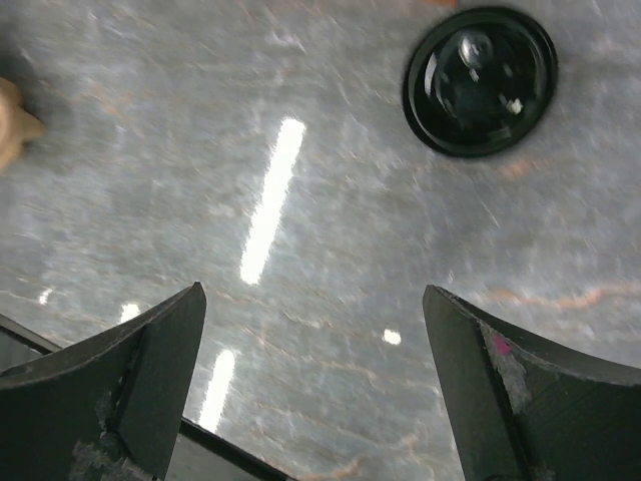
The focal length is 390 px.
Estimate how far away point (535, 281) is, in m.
0.301
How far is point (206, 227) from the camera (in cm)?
37.4
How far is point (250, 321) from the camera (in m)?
0.384
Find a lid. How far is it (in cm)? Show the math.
Location: (481, 80)
Edges: (403, 82), (556, 82)
Size in the image = 556 - 403 = 153 px
Physical size ≈ 8.9 cm
Distance = focal length * physical size / size in the image = 390 * 8.9 / 153 = 22.7 cm
